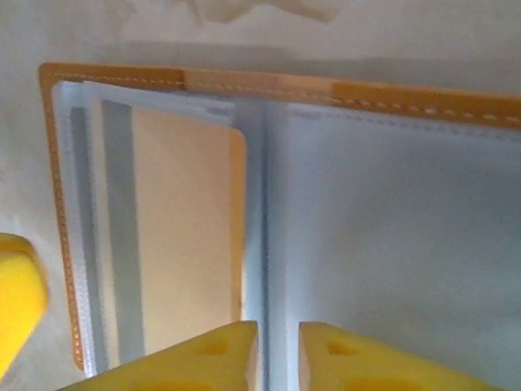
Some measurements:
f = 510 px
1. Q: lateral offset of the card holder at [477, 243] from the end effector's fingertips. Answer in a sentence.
To be in line with the card holder at [477, 243], the fingertips should slide 1.3 in right.
